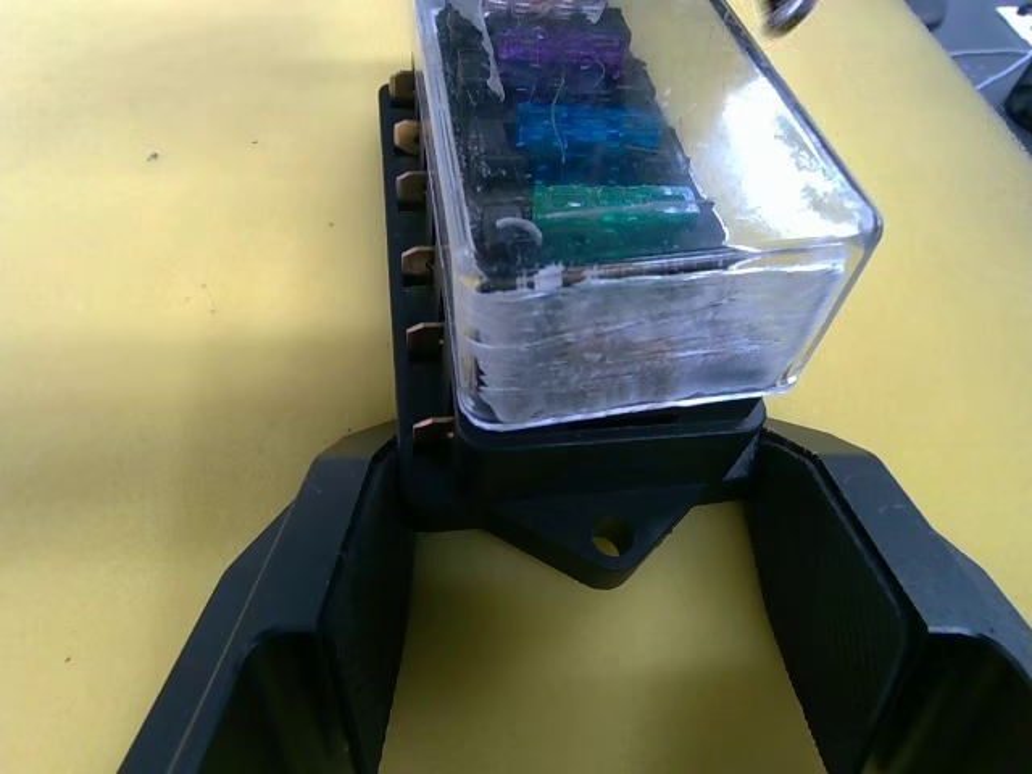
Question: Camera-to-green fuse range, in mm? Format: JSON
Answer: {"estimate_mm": 68}

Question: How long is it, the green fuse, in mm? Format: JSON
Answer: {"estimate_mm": 17}

